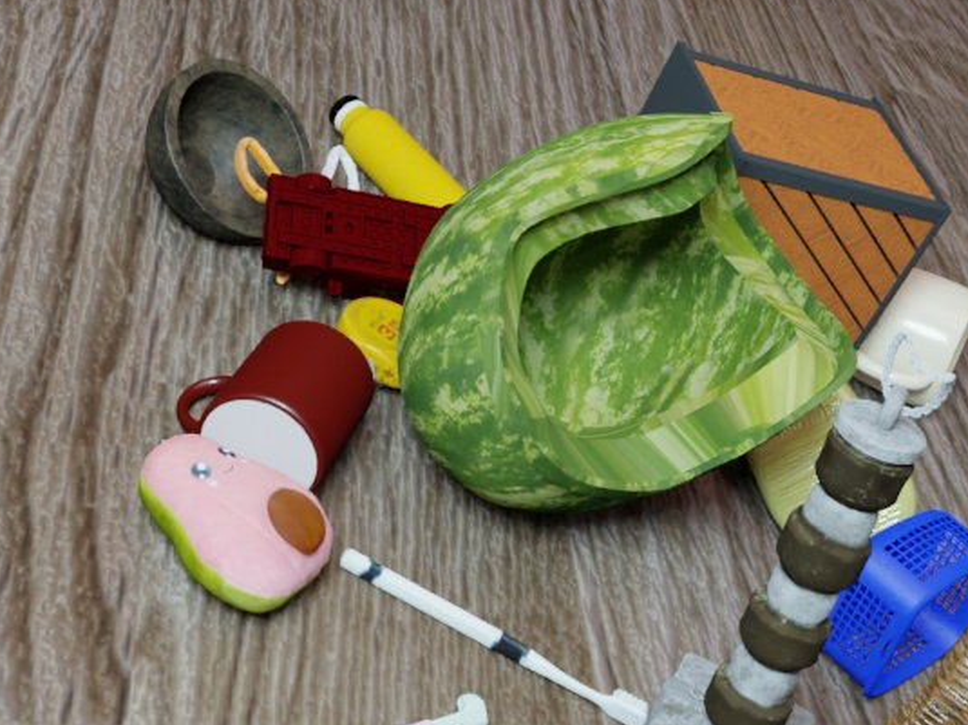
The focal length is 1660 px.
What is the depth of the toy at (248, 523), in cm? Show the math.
Edge pixels: (143, 461), (316, 577)
Real span ≈ 10.7 cm
Span in the image = √((316 - 143)² + (577 - 461)²) = 208 px
Depth = focal length × real span / span in the image = 1660 × 10.7 / 208 = 85.4 cm
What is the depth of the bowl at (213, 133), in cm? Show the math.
Edge pixels: (173, 77), (310, 169)
Real span ≈ 10.8 cm
Span in the image = √((310 - 173)² + (169 - 77)²) = 165 px
Depth = focal length × real span / span in the image = 1660 × 10.8 / 165 = 108.7 cm
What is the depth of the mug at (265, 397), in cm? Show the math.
Edge pixels: (186, 387), (339, 458)
Real span ≈ 9.4 cm
Span in the image = √((339 - 186)² + (458 - 387)²) = 169 px
Depth = focal length × real span / span in the image = 1660 × 9.4 / 169 = 92.3 cm
